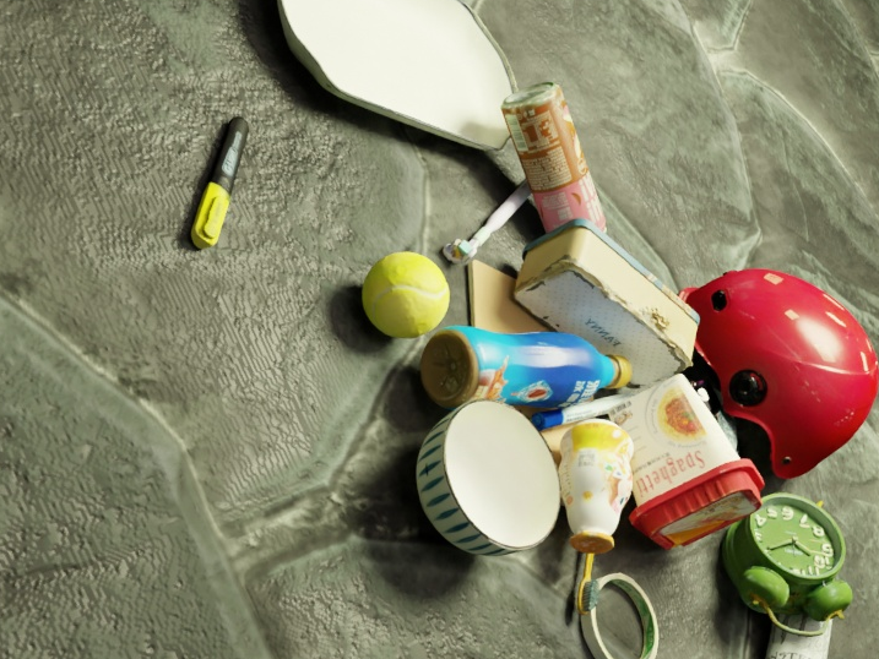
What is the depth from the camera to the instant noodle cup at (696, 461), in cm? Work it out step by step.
Opposite edges: (633, 395), (715, 532)
Real size parallel to the image plane: about 14.3 cm
Apparent size = sqrt((715 - 633)^2 + (532 - 395)^2) = 160 px
Focal length: about 1120 px
Distance = focal length * real size / apparent size = 1120 * 14.3 / 160 = 100.1 cm
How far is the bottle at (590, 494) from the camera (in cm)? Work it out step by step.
Opposite edges: (597, 419), (594, 554)
Real size parallel to the image plane: about 11.2 cm
Apparent size = sqrt((597 - 594)^2 + (554 - 419)^2) = 135 px
Distance = focal length * real size / apparent size = 1120 * 11.2 / 135 = 92.9 cm
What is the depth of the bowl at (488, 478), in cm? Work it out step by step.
Opposite edges: (488, 400), (488, 555)
Real size parallel to the image plane: about 11.6 cm
Apparent size = 555 - 400 = 155 px
Distance = focal length * real size / apparent size = 1120 * 11.6 / 155 = 83.8 cm
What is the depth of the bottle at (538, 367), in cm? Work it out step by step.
Opposite edges: (419, 367), (631, 367)
Real size parallel to the image plane: about 17.5 cm
Apparent size = 631 - 419 = 212 px
Distance = focal length * real size / apparent size = 1120 * 17.5 / 212 = 92.5 cm
